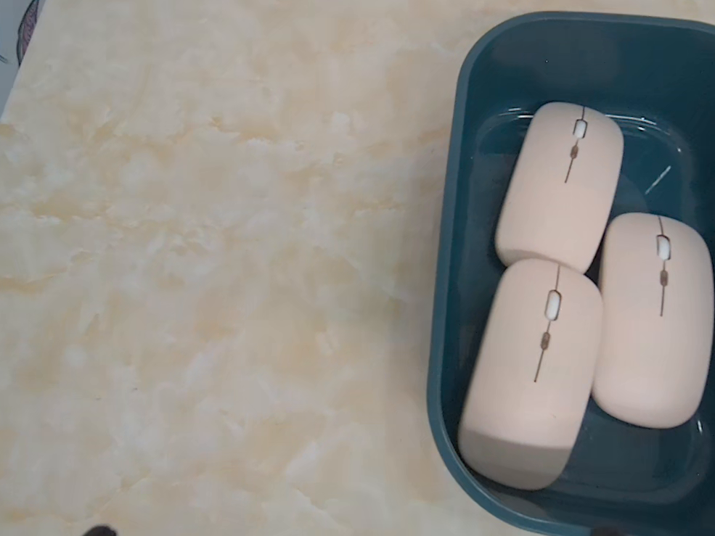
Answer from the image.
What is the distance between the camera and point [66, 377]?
~0.293 metres.
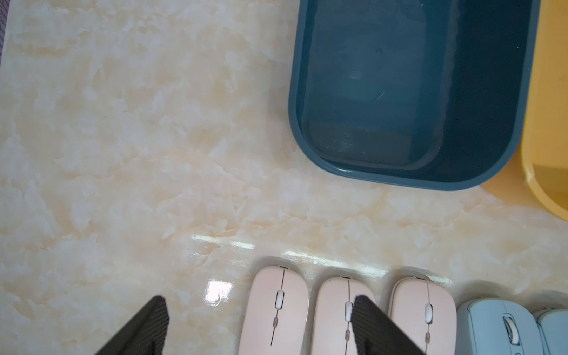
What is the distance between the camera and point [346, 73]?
~0.239 metres.
